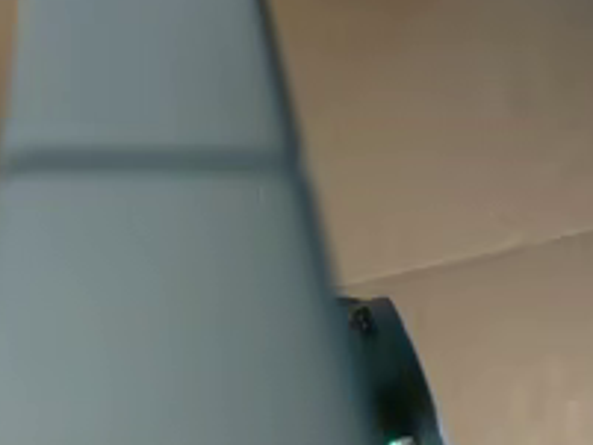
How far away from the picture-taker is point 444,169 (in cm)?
109.9

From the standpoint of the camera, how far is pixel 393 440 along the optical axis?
0.28 m

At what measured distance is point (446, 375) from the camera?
107.5 cm

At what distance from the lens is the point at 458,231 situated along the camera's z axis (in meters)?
1.09

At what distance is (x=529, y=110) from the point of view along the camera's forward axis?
1112 millimetres

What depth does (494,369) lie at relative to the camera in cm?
108.1

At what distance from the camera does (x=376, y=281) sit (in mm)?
1081
